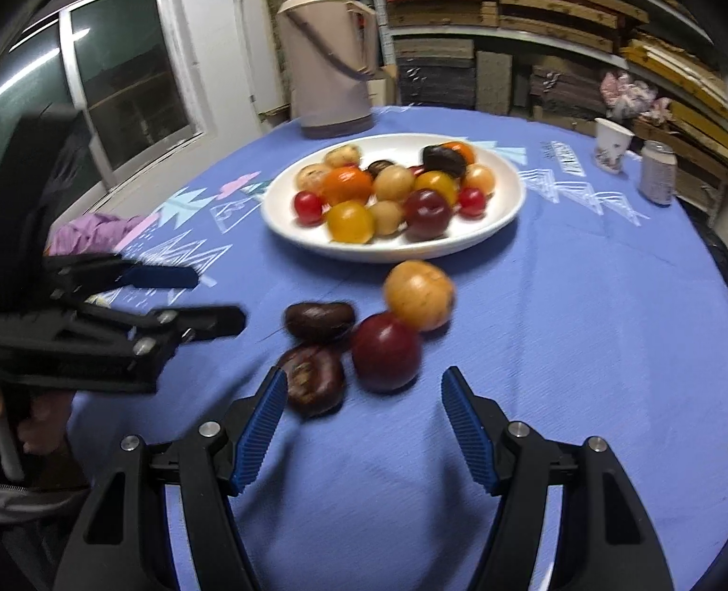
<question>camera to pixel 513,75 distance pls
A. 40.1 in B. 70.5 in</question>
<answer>A.</answer>
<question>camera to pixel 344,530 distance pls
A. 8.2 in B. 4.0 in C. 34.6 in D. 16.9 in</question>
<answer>B.</answer>
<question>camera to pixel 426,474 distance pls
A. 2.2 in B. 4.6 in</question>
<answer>B.</answer>
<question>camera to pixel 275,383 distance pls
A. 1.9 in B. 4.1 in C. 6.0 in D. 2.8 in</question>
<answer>B.</answer>
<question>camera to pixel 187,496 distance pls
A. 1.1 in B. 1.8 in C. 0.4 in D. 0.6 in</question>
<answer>B.</answer>
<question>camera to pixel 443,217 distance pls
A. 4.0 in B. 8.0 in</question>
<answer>B.</answer>
